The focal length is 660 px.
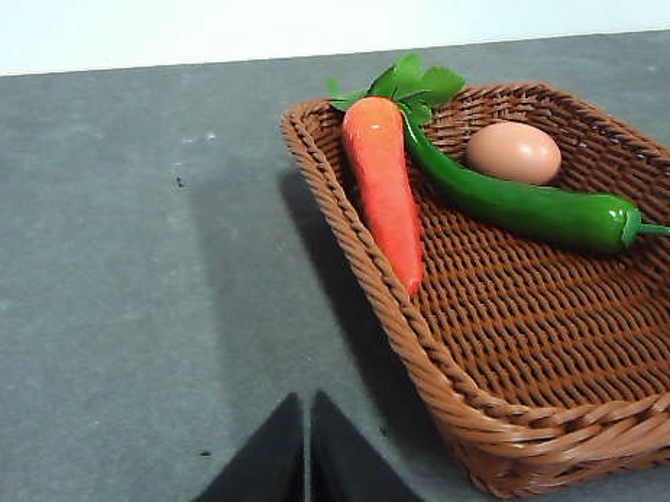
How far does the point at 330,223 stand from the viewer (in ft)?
1.017

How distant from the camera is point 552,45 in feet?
2.618

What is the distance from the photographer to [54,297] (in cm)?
36.1

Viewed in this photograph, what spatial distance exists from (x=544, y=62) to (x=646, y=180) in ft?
1.326

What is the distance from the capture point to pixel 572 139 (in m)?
0.435

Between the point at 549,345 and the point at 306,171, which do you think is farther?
the point at 306,171

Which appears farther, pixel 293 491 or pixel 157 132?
pixel 157 132

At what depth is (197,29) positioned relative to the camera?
720 mm

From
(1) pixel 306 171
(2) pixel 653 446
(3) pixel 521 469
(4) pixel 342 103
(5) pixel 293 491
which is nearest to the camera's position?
(5) pixel 293 491

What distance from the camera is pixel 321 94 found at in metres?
0.649

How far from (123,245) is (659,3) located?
758mm

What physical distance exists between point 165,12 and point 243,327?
19.18 inches

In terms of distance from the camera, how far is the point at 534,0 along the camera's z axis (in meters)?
0.802

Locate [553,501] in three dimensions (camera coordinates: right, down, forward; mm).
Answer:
(83, 96, 256)

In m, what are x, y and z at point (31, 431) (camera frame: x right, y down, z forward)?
(-0.131, 0.078, 0.278)

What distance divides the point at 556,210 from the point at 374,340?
0.416ft

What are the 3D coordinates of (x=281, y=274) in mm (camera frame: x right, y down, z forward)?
(-31, 14, 383)

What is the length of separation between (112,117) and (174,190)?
0.544 ft

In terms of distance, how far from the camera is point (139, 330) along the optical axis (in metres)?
0.337

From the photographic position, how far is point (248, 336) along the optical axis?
1.098 feet

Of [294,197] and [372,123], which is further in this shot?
[294,197]

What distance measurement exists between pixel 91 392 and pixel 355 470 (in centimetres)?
24.0

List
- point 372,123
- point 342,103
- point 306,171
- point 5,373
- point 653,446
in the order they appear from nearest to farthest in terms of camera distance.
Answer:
point 653,446, point 5,373, point 306,171, point 372,123, point 342,103
